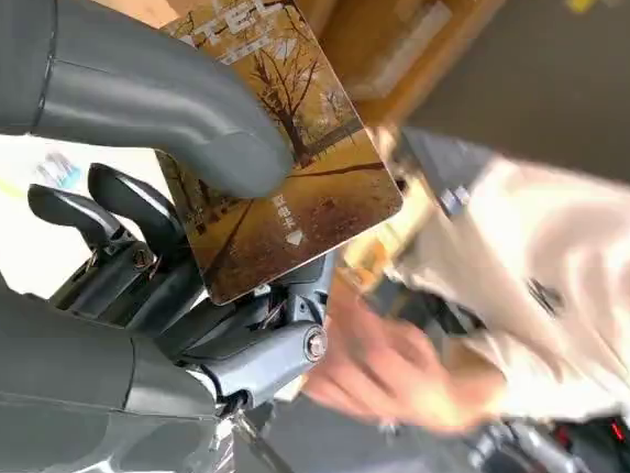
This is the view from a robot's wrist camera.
[request] Tell me the distance from the viewpoint to the point at (601, 426). Use metres. Format: JSON
[reply] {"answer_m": 1.776}
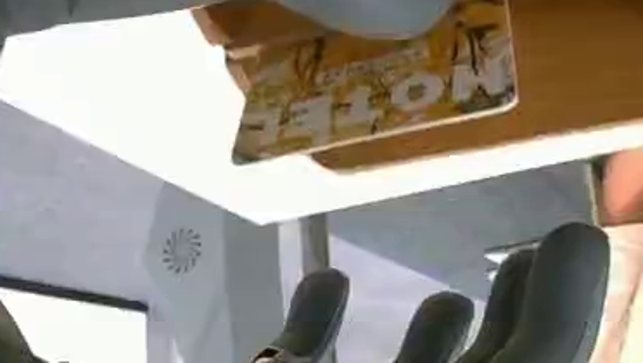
[request] Tell me the distance from the viewpoint to the card at (375, 78). Use metres. Format: JSON
[reply] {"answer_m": 0.145}
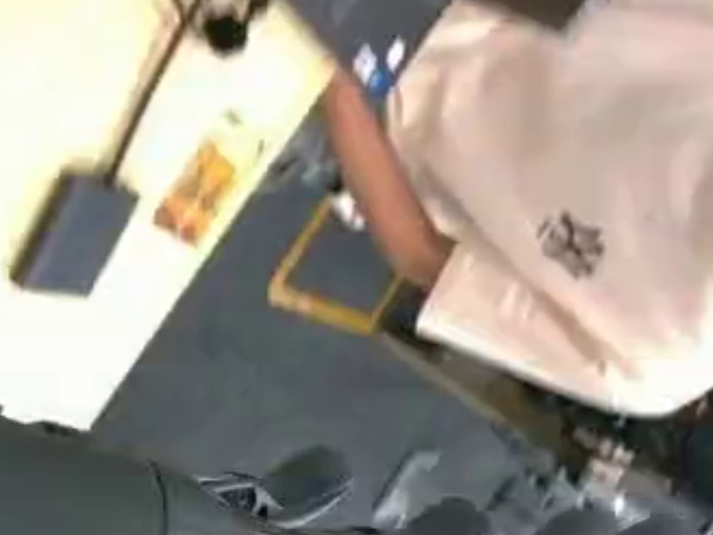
[request] Tell me the distance from the viewpoint to the card at (203, 188). Use metres. Format: JSON
[reply] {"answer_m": 0.633}
